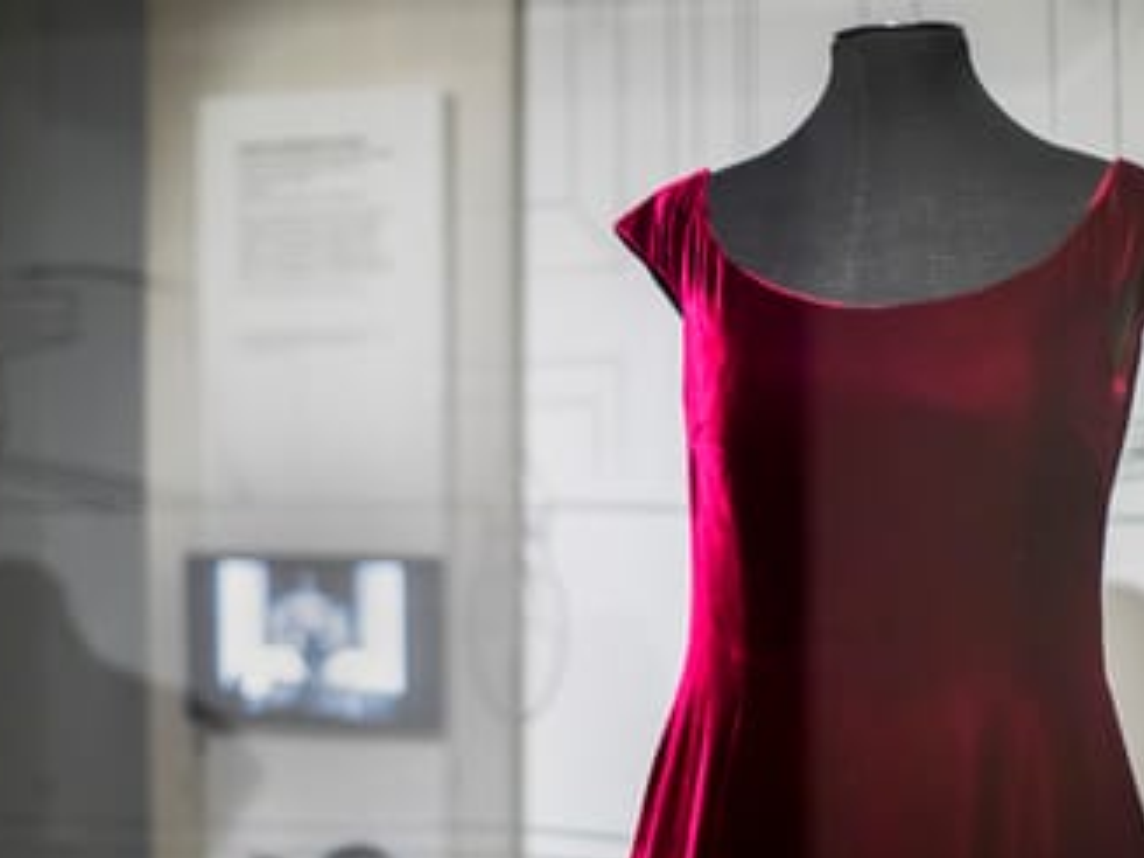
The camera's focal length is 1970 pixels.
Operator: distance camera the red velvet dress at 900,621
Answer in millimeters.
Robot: 1531 mm.
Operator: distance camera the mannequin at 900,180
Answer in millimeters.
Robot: 1536 mm.
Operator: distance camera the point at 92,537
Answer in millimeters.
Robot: 1718 mm.
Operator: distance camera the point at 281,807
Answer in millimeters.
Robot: 1698 mm.
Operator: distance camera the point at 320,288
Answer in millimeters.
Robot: 1673 mm.
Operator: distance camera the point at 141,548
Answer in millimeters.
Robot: 1711 mm.
